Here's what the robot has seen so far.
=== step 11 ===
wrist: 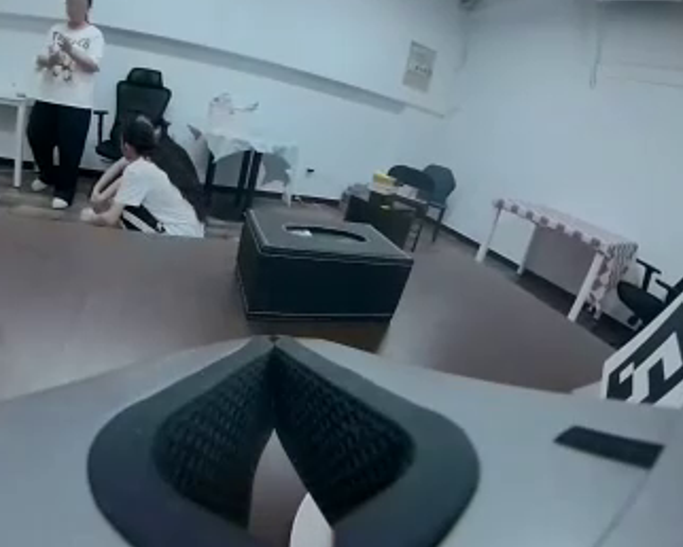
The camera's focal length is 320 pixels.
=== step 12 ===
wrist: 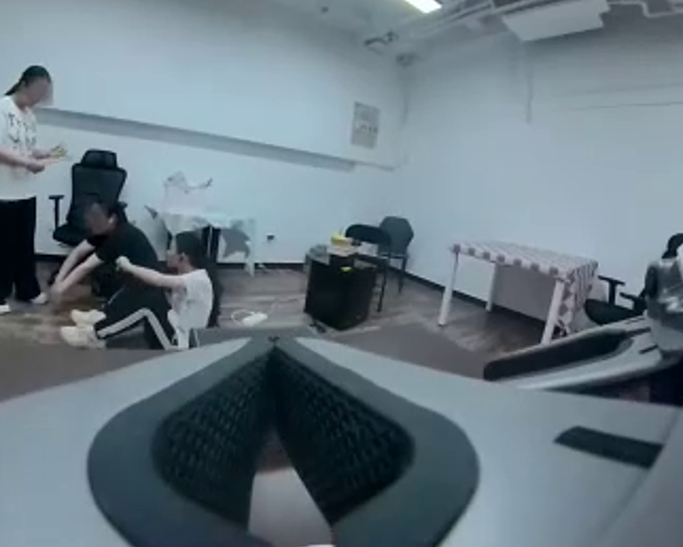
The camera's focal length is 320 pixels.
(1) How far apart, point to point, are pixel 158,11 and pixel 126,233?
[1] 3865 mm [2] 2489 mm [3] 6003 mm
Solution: 2
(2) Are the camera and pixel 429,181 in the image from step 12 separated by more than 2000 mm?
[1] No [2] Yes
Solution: 2
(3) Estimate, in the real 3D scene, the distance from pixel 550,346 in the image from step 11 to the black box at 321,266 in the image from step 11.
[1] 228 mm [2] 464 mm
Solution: 2
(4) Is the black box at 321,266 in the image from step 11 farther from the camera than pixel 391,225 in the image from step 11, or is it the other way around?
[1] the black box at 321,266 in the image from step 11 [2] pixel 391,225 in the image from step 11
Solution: 2
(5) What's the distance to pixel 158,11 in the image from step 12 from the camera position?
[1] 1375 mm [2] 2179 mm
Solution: 2
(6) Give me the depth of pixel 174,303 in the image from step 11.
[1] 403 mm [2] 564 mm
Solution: 1
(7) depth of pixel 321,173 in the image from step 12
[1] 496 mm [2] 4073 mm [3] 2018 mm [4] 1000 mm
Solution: 2
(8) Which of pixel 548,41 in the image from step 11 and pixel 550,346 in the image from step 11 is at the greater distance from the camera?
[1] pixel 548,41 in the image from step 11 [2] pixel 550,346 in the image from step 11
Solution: 1
